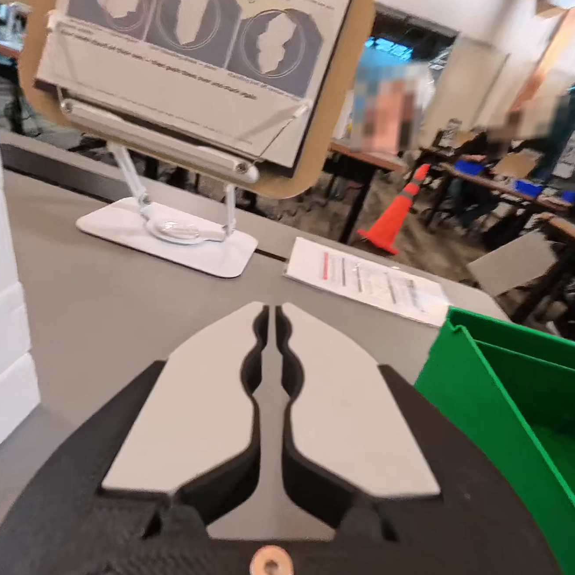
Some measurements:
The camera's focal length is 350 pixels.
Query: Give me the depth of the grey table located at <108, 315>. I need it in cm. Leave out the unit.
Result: 33.1
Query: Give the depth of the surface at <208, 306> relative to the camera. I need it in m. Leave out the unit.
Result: 0.393
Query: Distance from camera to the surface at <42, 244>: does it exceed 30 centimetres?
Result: yes
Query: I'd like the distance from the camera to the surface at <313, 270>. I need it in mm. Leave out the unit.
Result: 567
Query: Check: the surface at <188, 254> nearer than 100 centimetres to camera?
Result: yes
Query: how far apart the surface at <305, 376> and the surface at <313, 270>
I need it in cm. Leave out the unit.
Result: 48.0
